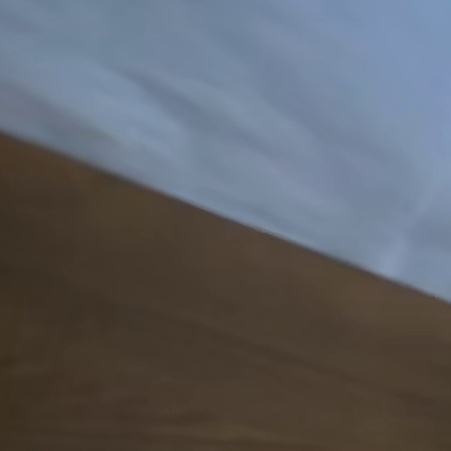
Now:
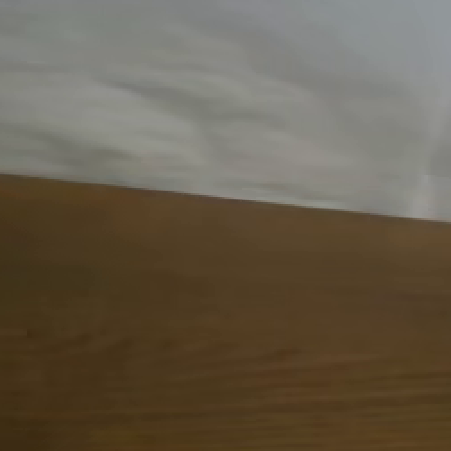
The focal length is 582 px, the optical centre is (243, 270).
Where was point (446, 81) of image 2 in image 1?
[446, 161]
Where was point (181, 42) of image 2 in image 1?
[193, 48]
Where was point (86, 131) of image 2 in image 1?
[76, 106]
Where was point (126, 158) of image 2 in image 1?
[110, 142]
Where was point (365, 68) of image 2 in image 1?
[371, 127]
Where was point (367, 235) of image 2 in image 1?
[324, 286]
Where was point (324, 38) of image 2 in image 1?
[339, 87]
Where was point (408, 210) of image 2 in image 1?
[374, 265]
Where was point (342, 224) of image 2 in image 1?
[304, 267]
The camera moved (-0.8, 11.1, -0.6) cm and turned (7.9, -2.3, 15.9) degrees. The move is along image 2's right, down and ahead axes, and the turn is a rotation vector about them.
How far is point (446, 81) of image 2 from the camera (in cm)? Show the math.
Match in image 1: (446, 161)
Lens distortion: small
With the camera's turn undone = (446, 161) rotated by (-7.9, 2.3, -15.9) degrees = (441, 187)
Parallax in y = 187 − 81 = 106 px
Pixels from centre = 187 − 270 = -83 px
Depth = (focal length × move down − pixels from centre × move ahead) / parallax = (582 × 11.1 − (-83) × (-0.6)) / 106 = (6460.2 − 49.8) / 106 = 6410.4 / 106 = 60.5 cm
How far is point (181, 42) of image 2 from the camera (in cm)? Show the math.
Match in image 1: (193, 48)
Lens distortion: small
With the camera's turn undone = (193, 48) rotated by (-7.9, 2.3, -15.9) degrees = (172, 153)
Parallax in y = 153 − 42 = 111 px
Pixels from centre = 153 − 270 = -117 px
Depth = (focal length × move down − pixels from centre × move ahead) / parallax = (582 × 11.1 − (-117) × (-0.6)) / 111 = (6460.2 − 70.2) / 111 = 6390 / 111 = 57.6 cm
